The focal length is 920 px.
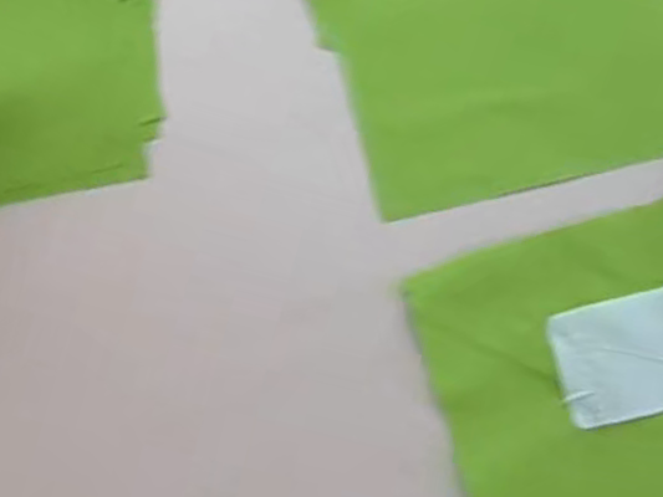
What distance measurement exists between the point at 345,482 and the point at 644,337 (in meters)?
0.12

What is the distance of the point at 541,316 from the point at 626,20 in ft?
0.40

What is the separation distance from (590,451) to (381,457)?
7.4 centimetres

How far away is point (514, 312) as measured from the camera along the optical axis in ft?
1.12

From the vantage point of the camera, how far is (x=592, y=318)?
340 millimetres

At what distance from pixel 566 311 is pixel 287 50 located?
14.5cm

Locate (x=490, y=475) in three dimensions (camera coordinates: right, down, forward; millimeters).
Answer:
(56, 80, 334)

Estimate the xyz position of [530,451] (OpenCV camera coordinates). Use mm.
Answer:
(70, 71, 335)

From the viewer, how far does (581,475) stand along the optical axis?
334mm

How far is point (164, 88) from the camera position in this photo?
35.9 centimetres

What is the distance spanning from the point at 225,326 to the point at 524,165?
5.02 inches

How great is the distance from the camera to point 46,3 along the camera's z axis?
14.15 inches

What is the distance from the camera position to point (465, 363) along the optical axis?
33.9 centimetres

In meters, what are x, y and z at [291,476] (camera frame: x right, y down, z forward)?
(-0.014, 0.080, 0.332)

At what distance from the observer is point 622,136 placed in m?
0.35

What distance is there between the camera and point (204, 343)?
33.5 cm

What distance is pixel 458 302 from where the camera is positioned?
0.34m

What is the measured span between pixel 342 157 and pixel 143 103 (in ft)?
0.27
